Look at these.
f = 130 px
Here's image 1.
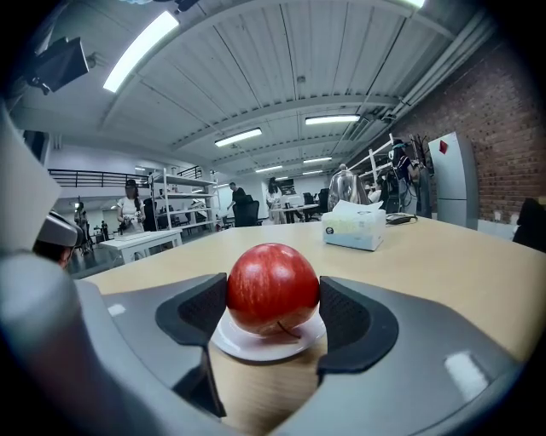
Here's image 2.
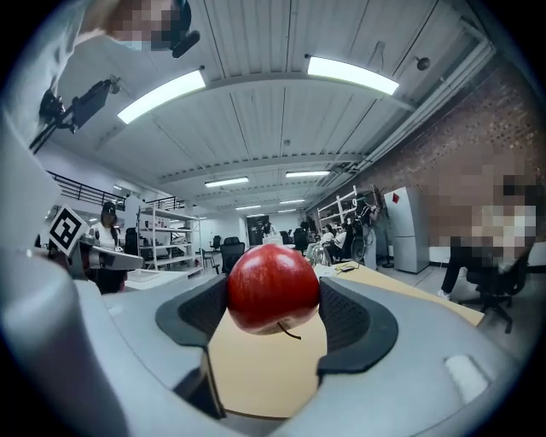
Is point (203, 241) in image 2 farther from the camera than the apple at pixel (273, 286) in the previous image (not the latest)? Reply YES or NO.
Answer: YES
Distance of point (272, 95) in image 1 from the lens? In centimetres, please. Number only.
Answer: 180
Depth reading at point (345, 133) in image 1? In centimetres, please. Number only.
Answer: 304
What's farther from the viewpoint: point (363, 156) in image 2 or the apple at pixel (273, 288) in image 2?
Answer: point (363, 156) in image 2
